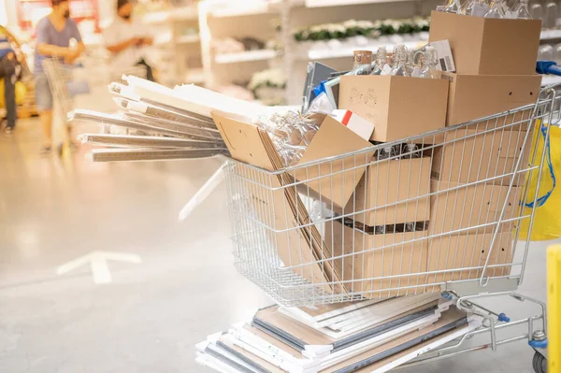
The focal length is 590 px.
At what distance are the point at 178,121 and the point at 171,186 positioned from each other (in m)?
3.55

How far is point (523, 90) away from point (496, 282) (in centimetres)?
60

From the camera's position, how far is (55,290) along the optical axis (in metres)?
3.18

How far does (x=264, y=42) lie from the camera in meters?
7.43

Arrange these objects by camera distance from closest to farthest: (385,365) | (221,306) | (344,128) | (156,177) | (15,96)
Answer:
(344,128)
(385,365)
(221,306)
(156,177)
(15,96)

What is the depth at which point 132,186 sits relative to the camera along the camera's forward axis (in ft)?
17.4

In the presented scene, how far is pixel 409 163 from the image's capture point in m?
1.70

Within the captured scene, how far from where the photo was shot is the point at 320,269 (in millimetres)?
1771

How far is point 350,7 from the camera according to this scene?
21.2 feet

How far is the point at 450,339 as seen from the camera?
2.00 meters

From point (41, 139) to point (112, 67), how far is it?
209 centimetres

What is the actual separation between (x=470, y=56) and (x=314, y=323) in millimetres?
956

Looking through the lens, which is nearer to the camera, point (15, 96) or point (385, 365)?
point (385, 365)

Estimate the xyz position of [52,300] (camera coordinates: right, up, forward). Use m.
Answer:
(-1.18, -0.59, 3.05)

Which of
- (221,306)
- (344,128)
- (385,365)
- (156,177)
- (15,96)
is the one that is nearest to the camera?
(344,128)

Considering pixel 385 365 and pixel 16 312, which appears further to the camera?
pixel 16 312

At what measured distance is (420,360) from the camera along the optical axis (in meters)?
2.03

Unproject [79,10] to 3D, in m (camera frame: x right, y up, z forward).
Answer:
(-4.20, 3.67, 12.31)

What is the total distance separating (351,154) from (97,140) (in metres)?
0.71

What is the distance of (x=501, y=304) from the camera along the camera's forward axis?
2709mm

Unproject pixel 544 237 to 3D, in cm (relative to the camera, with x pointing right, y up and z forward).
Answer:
(91, -18, 204)

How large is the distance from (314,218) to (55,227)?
2.69 m
